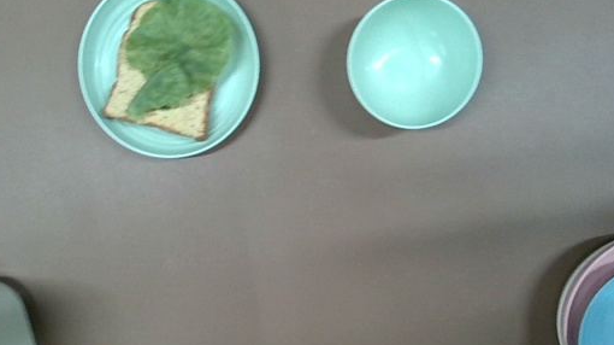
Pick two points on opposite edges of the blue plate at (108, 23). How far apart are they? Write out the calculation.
Real size ≈ 19.9 cm
Opposite edges: (78, 64), (259, 64)
Size in the image = 259 - 78 = 181 px
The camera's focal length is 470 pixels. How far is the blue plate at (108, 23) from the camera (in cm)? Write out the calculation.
Distance = focal length × real size / size in the image = 470 × 19.9 / 181 = 51.7 cm
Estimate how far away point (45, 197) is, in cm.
54.9
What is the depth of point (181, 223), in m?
0.548
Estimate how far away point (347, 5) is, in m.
0.515
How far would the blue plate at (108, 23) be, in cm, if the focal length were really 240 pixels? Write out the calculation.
Distance = focal length × real size / size in the image = 240 × 19.9 / 181 = 26.4 cm
